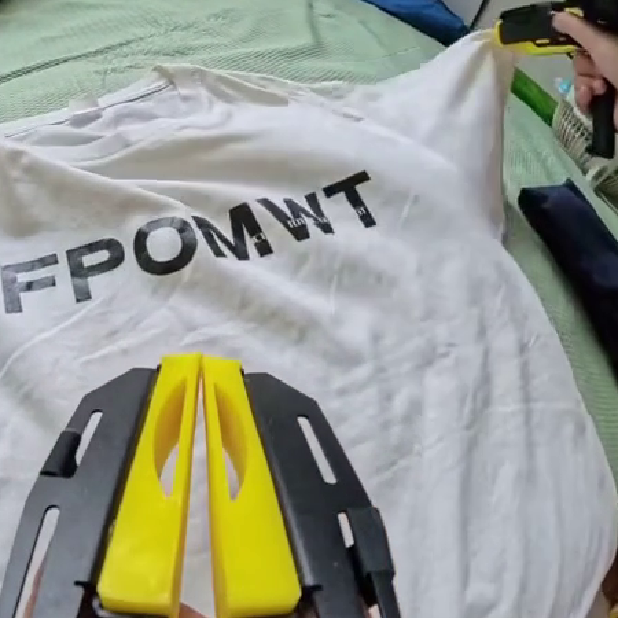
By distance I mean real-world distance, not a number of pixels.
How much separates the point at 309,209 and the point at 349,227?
3.8cm

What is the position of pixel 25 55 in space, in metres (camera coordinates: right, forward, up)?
(-0.381, 0.407, 0.406)

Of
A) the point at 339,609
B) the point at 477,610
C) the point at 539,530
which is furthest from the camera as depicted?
the point at 539,530

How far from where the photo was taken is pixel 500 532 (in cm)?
25.0

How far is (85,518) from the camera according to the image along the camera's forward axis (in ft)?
0.190

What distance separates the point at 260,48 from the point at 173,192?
38.3 cm

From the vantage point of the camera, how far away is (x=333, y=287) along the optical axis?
303 millimetres

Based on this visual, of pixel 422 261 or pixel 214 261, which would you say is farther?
pixel 422 261

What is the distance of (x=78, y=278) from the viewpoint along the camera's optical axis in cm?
23.8

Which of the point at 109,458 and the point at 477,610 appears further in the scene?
the point at 477,610

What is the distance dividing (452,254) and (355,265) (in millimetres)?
117

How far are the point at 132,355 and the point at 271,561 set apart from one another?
0.194 m

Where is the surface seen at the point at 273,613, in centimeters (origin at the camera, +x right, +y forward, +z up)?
(-0.3, 5.4, -5.3)

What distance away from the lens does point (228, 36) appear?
1.857 ft

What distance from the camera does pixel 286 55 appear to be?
1.769 feet

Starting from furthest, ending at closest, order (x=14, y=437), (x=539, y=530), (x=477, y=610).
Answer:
(x=539, y=530) > (x=477, y=610) > (x=14, y=437)

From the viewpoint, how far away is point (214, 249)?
286 millimetres

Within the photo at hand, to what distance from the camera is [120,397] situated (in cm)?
9.0

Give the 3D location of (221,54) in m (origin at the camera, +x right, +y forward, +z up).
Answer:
(-0.102, 0.492, 0.372)

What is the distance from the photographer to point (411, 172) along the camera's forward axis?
1.409 feet

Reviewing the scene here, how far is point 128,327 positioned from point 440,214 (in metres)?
0.326

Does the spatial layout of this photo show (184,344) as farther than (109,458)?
Yes

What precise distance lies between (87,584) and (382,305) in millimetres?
284
